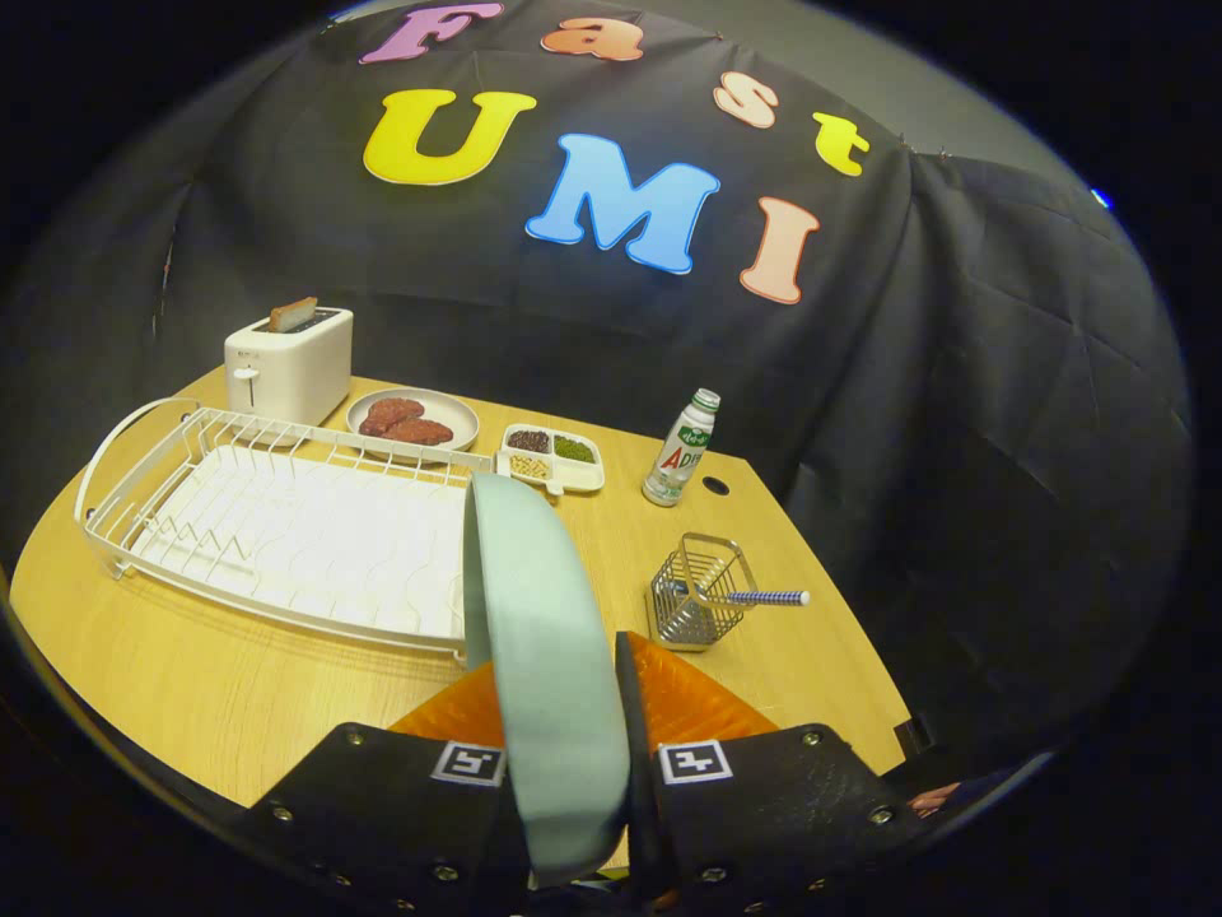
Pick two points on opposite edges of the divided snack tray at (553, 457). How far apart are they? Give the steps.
Physical span ≈ 15.8 cm
Edges: (498, 451), (602, 471)
Apparent span = √((602 - 498)² + (471 - 451)²) = 106 px
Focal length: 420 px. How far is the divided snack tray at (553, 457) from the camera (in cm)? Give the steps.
Depth = focal length · physical span / apparent span = 420 · 15.8 / 106 = 62.6 cm
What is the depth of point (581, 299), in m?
0.772
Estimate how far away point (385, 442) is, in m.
0.412
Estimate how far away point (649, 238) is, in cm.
72.1
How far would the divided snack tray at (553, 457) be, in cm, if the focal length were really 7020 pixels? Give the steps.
Depth = focal length · physical span / apparent span = 7020 · 15.8 / 106 = 1046.4 cm
